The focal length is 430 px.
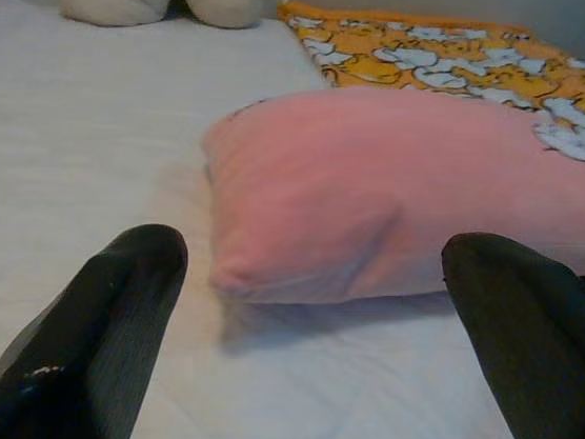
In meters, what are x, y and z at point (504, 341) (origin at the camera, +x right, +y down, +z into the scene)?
(0.039, 0.023, 0.081)

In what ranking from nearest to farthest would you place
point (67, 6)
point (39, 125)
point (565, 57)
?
point (39, 125) < point (67, 6) < point (565, 57)

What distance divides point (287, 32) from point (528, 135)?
0.78 meters

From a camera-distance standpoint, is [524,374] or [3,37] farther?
[3,37]

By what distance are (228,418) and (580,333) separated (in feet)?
0.83

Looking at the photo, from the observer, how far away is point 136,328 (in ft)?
0.24

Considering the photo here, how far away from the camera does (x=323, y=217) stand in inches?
11.18

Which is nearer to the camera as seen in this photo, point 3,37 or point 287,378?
point 287,378

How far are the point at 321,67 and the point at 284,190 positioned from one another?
610 millimetres

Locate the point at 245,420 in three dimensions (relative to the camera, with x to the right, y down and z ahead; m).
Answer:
(-0.030, 0.129, 0.277)

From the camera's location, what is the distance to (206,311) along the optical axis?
0.34m

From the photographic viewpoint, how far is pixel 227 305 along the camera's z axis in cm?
34.4

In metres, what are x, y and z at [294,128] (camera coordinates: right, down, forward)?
(0.001, -0.069, 0.326)

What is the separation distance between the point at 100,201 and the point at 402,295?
0.31 meters

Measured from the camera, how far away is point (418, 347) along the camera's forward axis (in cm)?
33.7

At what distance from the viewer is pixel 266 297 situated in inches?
11.00

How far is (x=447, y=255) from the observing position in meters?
0.11

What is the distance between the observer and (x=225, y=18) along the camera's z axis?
0.95m

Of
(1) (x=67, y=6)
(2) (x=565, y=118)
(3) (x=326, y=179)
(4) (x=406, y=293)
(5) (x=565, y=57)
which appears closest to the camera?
(3) (x=326, y=179)

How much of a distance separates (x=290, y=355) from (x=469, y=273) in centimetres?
24.3

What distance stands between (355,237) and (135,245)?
0.719 ft

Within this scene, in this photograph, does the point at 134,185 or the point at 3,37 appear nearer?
the point at 134,185

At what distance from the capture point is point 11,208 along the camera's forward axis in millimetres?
405
